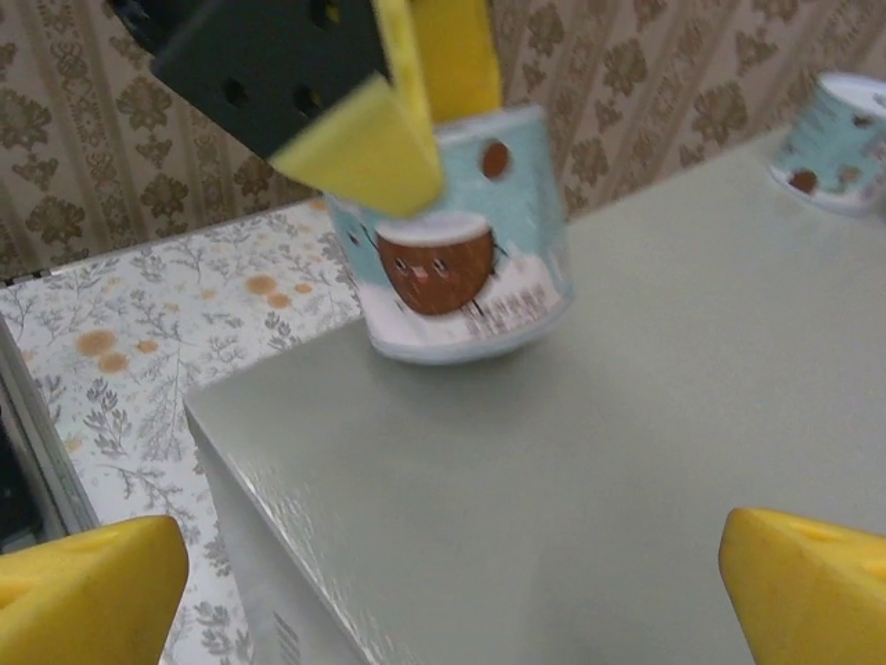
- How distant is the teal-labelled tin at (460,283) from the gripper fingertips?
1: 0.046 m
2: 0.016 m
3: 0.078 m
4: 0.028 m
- 3: 0.078 m
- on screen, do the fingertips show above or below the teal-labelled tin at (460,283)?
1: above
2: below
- 2: below
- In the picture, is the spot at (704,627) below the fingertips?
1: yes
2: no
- 1: yes
